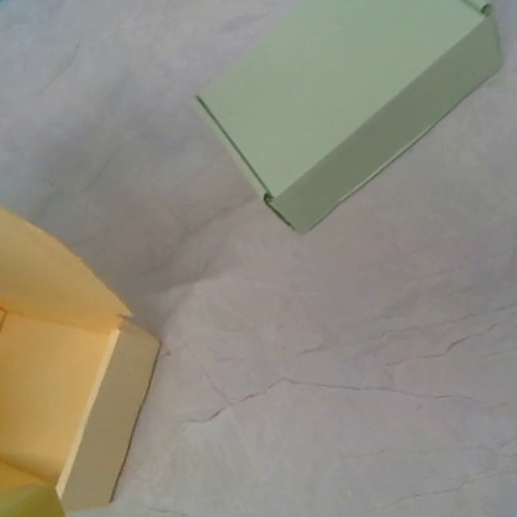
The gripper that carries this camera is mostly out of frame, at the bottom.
Input: Tell me the along-axis distance from the gripper's tips to the paper box at (40,366). Tell me briefly.
Output: Approx. 24.3 centimetres.
Input: Do I correct left or right to get aligned with the paper box at (40,366)? Tell me briefly.
Output: Left, I think.
Input: I want to point straight at the green box at (380,53). In my camera view, up or down? Tell me briefly.
Output: Up, as the camera sees it.
